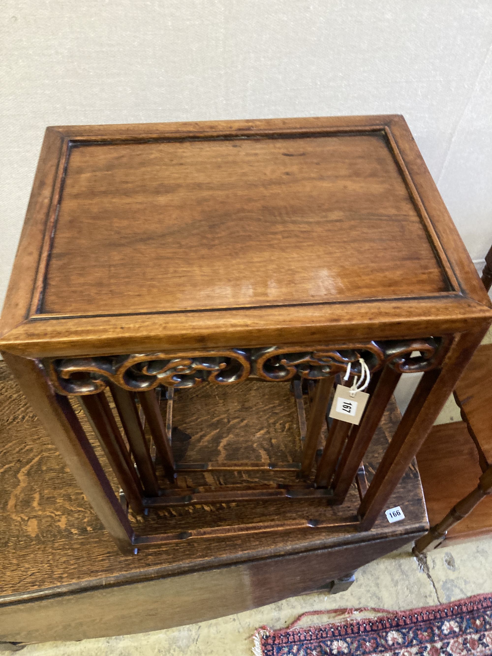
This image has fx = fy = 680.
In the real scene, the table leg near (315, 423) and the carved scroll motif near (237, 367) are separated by 29 centimetres, point to point.
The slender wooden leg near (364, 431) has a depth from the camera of 92 centimetres.
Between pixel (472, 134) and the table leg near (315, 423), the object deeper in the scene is pixel (472, 134).
